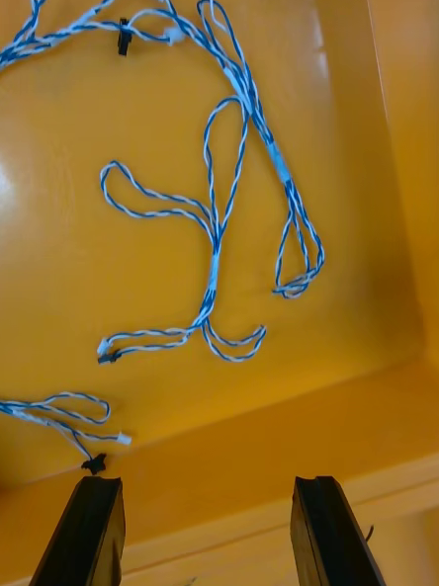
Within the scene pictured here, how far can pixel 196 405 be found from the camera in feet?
0.76

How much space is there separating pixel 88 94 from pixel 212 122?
0.06 meters

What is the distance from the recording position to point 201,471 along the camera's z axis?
0.688 feet

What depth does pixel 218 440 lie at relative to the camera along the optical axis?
0.747 ft

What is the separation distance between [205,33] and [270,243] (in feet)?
0.33

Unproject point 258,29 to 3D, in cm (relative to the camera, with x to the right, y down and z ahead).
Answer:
(1.7, -11.7, 17.4)

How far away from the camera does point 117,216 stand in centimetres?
19.3

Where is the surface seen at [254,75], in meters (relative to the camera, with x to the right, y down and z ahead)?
(0.016, -0.099, 0.179)

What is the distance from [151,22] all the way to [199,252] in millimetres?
104

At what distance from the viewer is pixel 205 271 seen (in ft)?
0.68

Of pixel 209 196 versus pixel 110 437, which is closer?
pixel 209 196

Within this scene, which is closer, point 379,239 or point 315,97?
point 315,97

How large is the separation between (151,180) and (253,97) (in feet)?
0.20

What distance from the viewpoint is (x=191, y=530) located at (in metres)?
0.18

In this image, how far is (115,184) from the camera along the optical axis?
0.617 ft

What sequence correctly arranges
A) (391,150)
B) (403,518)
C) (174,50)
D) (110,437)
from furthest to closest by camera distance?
1. (403,518)
2. (110,437)
3. (391,150)
4. (174,50)

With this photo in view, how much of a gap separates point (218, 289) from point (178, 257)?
0.03 meters

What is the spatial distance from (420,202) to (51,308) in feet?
0.64

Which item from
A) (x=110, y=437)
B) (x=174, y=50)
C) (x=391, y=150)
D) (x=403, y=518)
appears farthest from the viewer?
(x=403, y=518)

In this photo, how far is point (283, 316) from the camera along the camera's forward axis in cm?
21.8

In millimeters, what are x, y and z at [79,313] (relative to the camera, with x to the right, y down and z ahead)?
(-75, 11, 207)

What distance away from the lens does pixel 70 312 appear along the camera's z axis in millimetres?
207

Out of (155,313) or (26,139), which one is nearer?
(26,139)
